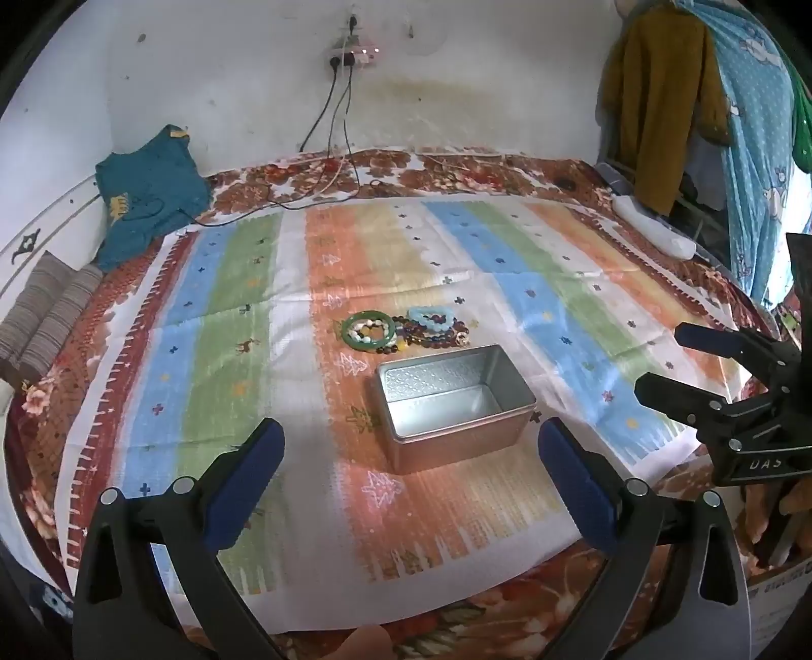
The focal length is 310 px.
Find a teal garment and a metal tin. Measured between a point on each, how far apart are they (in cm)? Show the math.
Teal garment: at (167, 182), depth: about 66.7 cm
Metal tin: at (449, 406), depth: about 34.1 cm
Difference in the image plane: about 98.6 cm
Depth difference = 66.7 - 34.1 = 32.6 cm
Distance = sqrt(difference in the image plane^2 + depth difference^2) = sqrt(98.6^2 + 32.6^2) = 103.8 cm
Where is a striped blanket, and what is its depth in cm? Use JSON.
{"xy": [229, 337], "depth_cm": 39.4}
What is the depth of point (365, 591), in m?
0.19
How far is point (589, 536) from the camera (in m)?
0.06
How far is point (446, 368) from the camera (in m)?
0.33
